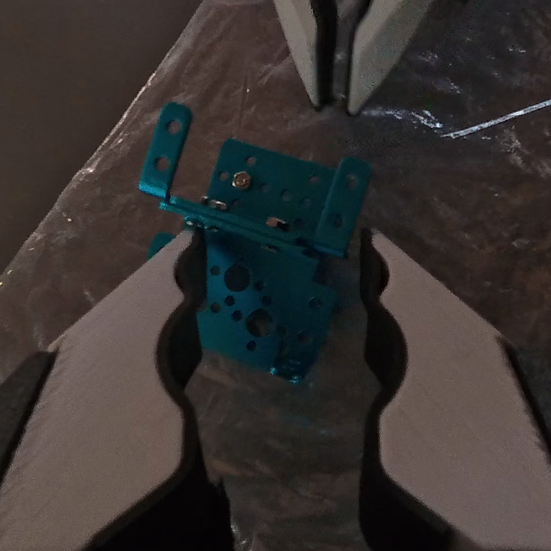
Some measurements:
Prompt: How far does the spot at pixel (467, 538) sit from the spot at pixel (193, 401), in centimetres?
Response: ~10.7 cm

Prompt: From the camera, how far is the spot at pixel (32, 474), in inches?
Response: That's 2.8 in.

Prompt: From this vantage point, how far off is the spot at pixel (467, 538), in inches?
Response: About 2.5 in.

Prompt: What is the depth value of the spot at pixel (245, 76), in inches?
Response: Approximately 7.5 in.

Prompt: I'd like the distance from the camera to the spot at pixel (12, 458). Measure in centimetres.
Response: Somewhere near 7.4 cm.

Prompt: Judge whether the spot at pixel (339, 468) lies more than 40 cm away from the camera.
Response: no

